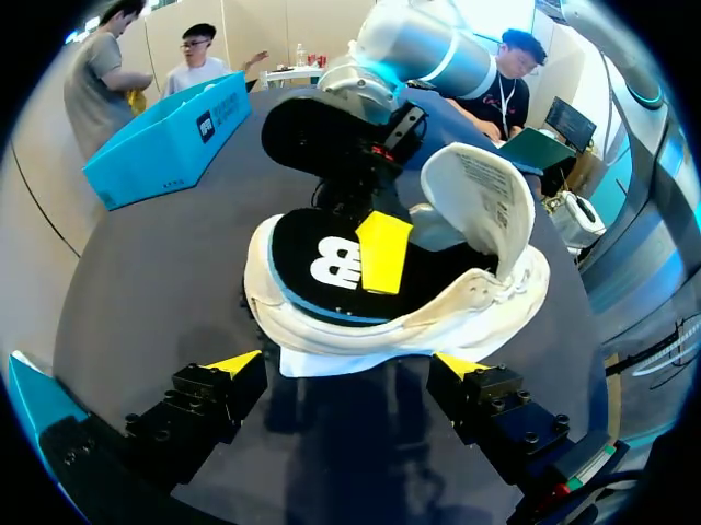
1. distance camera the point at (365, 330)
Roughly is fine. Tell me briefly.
Its depth is about 12 centimetres.
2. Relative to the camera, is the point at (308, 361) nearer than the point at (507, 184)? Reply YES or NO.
NO
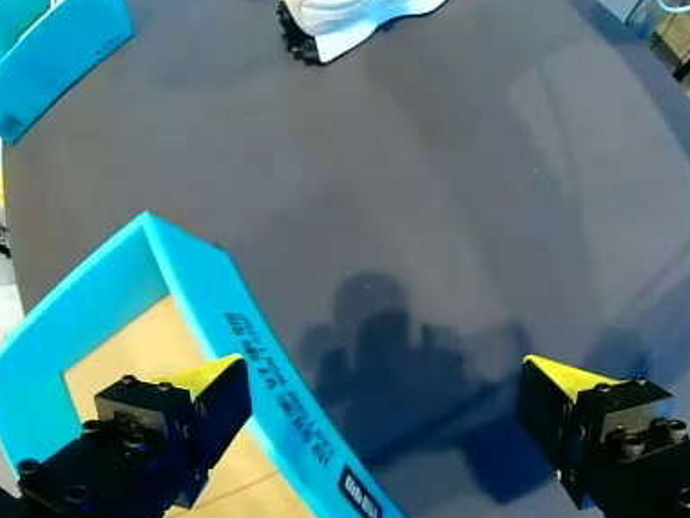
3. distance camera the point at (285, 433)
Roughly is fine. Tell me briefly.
Its depth is about 24 centimetres.
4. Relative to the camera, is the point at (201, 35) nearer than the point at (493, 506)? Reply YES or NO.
NO
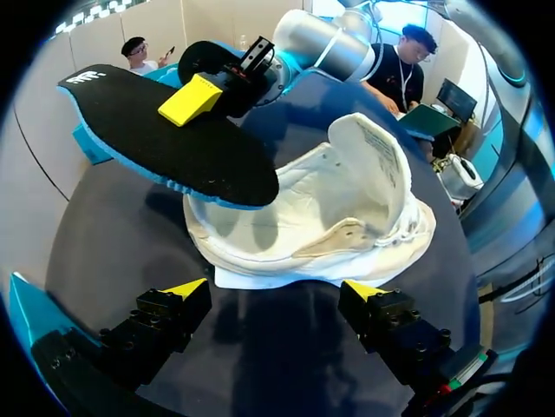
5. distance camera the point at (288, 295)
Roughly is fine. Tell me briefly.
Its depth is about 19 centimetres.
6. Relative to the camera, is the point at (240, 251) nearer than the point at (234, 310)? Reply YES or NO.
YES
